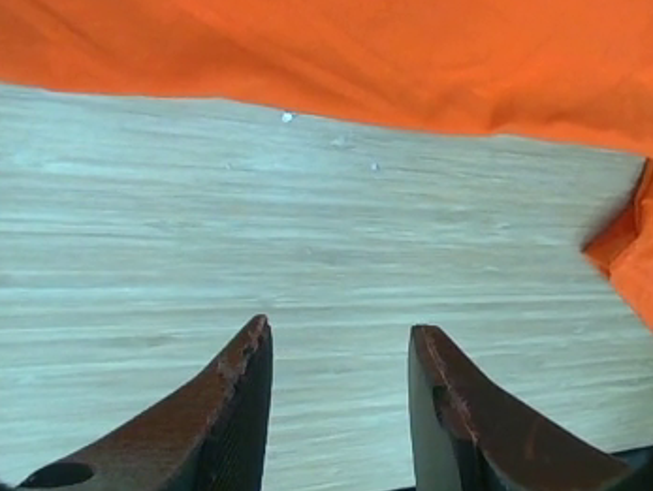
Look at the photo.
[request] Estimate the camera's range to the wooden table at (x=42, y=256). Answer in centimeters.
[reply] Approx. 25.8 cm.
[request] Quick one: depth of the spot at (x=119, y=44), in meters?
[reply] Approx. 0.228 m.
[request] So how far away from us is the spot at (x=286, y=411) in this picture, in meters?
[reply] Approx. 0.347 m.
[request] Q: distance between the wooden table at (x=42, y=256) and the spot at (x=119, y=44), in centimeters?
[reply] Approx. 8.0 cm.
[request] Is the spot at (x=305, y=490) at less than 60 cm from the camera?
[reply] Yes.
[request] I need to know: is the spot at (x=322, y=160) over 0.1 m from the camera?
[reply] Yes.
